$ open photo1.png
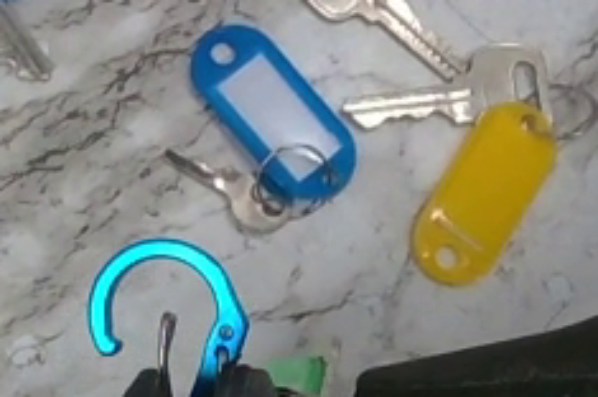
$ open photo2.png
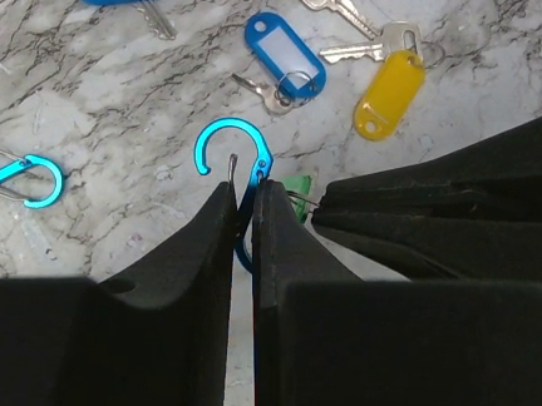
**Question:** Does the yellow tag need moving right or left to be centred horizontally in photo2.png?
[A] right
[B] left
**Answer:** B

